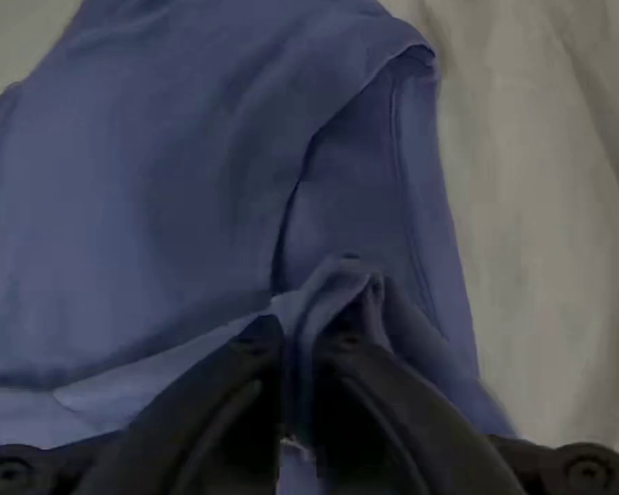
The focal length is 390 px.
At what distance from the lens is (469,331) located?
120mm

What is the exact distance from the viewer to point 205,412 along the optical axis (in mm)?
70

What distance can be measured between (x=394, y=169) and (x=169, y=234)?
0.098 metres

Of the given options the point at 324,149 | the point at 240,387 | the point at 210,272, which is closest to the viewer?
the point at 240,387

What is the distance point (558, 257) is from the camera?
10.9 cm

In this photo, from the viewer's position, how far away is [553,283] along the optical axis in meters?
0.109

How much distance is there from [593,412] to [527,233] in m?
0.066

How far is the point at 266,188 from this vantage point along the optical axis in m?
0.143

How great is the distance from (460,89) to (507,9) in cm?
3.8

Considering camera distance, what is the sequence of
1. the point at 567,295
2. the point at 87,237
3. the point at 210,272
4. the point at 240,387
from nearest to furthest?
the point at 240,387, the point at 567,295, the point at 210,272, the point at 87,237

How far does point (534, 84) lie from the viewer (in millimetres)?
110

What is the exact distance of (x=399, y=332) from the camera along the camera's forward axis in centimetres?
11.4

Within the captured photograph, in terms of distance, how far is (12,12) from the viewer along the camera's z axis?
28.5cm

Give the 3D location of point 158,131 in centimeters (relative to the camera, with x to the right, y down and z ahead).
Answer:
(-7.1, -5.2, 16.7)

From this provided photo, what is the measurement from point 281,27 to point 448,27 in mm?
68

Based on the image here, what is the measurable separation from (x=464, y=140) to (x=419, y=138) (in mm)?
15

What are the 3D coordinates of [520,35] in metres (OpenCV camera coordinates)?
(0.077, -0.071, 0.111)

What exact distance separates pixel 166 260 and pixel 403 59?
0.125 meters

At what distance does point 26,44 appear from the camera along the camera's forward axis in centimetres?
25.3

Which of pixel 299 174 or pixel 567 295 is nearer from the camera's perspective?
pixel 567 295

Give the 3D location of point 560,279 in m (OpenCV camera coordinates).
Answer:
(0.079, 0.014, 0.109)

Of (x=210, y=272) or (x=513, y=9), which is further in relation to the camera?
(x=210, y=272)

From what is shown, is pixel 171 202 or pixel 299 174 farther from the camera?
pixel 171 202
